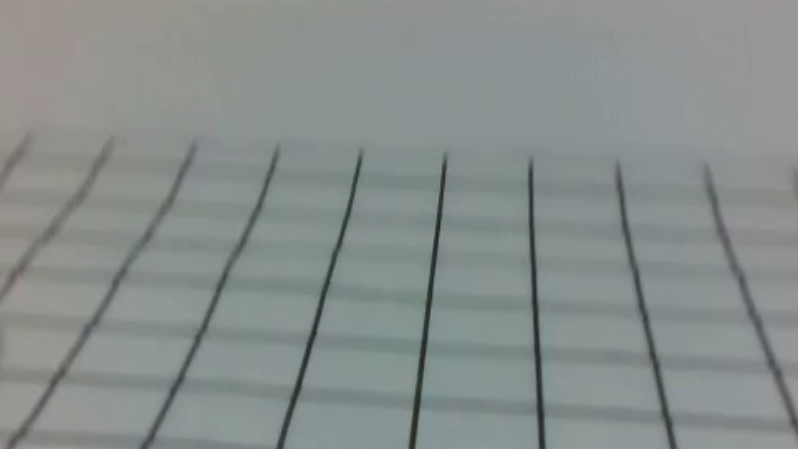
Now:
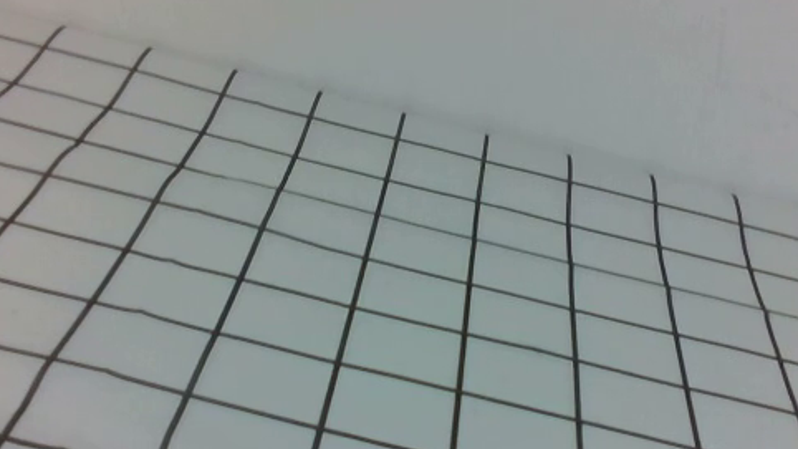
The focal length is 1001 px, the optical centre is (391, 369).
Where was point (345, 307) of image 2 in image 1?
[414, 347]
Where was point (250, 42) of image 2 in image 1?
[287, 117]
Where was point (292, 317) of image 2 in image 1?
[365, 365]
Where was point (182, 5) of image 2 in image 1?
[219, 97]
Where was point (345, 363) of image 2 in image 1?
[422, 400]
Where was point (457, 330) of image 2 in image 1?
[527, 350]
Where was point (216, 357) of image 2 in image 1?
[299, 414]
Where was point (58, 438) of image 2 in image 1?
out of view
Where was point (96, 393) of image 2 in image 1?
out of view
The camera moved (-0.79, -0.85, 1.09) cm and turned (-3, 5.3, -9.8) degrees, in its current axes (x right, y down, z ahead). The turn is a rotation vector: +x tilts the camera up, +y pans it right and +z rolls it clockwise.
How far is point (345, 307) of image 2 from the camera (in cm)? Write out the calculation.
Same point in image 1: (414, 347)
Lens distortion: small
Corrected for the turn = (414, 347) rotated by (3, -5.3, 9.8) degrees = (330, 291)
Disparity in y = 291 - 307 = -16 px
Pixels from centre = 291 - 369 = -78 px
Depth = (focal length * move down - pixels from centre * move ahead) / disparity = (1001 * (-0.85) - (-78) * 1.09) / (-16) = (-850.85 - (-85.02)) / (-16) = -765.83 / (-16) = 47.9 cm
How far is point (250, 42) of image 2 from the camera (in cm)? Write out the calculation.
Same point in image 1: (287, 117)
Lens distortion: small
Corrected for the turn = (287, 117) rotated by (3, -5.3, 9.8) degrees = (241, 35)
Disparity in x = 241 - 250 = -9 px, too small to triangulate
Depth by eye ≈ 62.6 cm
